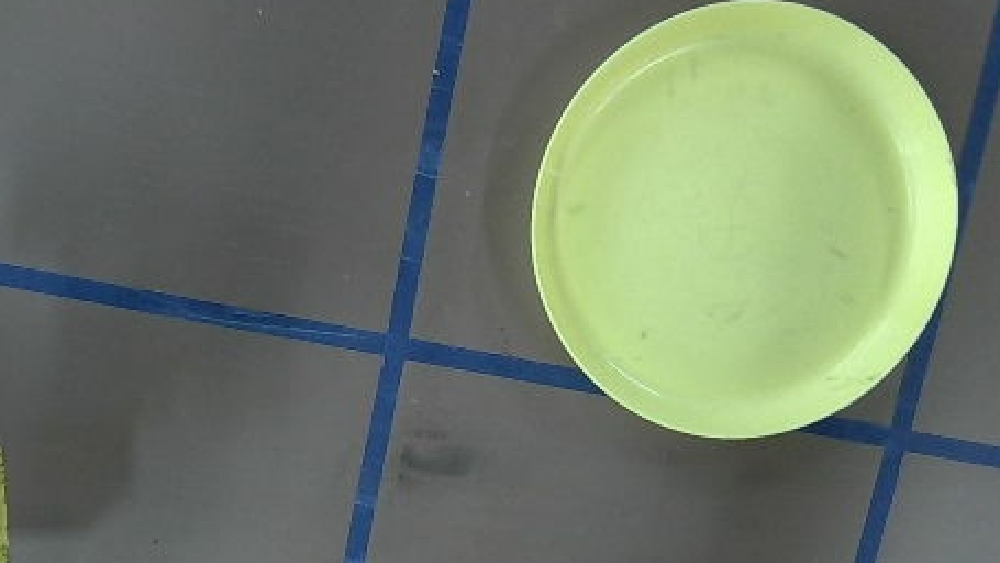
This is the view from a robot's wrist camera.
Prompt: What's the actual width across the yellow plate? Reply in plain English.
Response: I'd say 18.3 cm.

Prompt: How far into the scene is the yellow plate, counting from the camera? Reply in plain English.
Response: Roughly 44.9 cm from the viewpoint.

